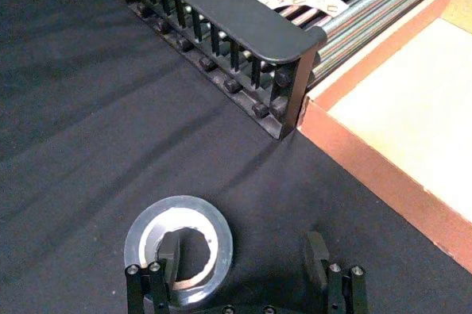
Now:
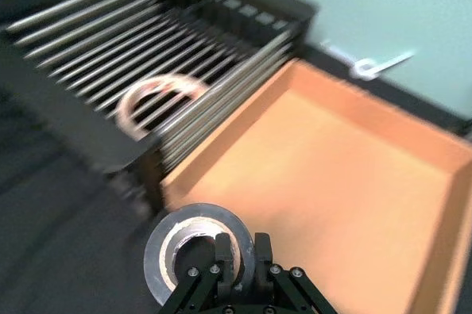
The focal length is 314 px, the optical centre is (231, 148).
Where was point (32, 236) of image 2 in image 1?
[157, 139]
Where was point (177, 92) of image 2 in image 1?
[310, 7]
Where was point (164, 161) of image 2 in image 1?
[313, 71]
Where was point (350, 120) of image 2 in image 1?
out of view
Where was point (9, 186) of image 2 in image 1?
[133, 89]
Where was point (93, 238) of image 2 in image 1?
[218, 150]
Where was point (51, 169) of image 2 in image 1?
[172, 76]
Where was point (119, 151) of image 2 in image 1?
[283, 41]
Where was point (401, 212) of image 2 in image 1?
out of view
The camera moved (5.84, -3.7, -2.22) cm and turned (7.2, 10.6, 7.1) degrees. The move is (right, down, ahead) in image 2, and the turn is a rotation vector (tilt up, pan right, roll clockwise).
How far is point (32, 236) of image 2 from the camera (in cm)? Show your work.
Same point in image 1: (157, 139)
Lens distortion: small
With the camera's turn undone = (157, 139) rotated by (-7.2, -10.6, -7.1) degrees = (93, 193)
Disparity in x = 93 - 32 = 61 px
Pixels from centre = 93 - 231 = -138 px
Depth = (focal length * move right - pixels from centre * move ahead) / disparity = (314 * 5.84 - (-138) * (-2.22)) / 61 = (1833.76 - 306.36) / 61 = 1527.4 / 61 = 25.0 cm
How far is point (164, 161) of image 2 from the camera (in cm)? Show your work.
Same point in image 1: (313, 71)
Lens distortion: small
With the camera's turn undone = (313, 71) rotated by (-7.2, -10.6, -7.1) degrees = (245, 108)
Disparity in x = 245 - 164 = 81 px
Pixels from centre = 245 - 231 = 14 px
Depth = (focal length * move right - pixels from centre * move ahead) / disparity = (314 * 5.84 - 14 * (-2.22)) / 81 = (1833.76 - (-31.08)) / 81 = 1864.84 / 81 = 23.0 cm
